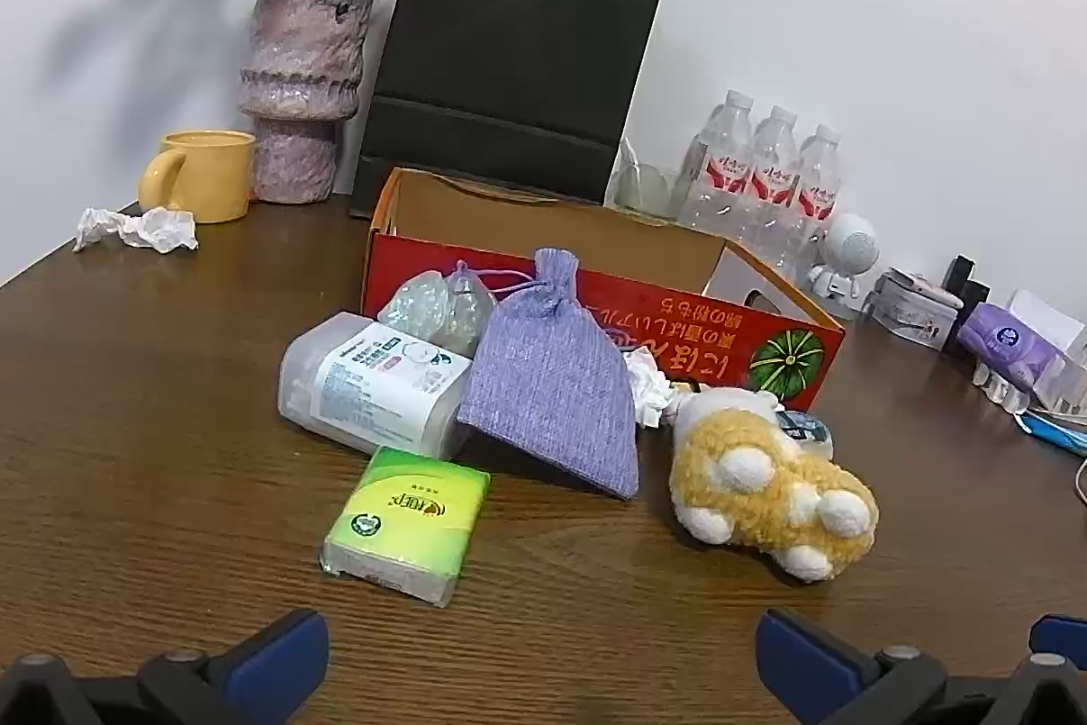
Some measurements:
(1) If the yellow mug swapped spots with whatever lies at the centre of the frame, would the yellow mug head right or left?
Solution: Right
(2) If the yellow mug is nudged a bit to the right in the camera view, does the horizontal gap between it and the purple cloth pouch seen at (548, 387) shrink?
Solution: Yes
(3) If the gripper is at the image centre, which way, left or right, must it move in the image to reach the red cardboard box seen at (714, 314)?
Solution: Right
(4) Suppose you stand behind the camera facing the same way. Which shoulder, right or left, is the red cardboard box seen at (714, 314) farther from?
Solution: Left
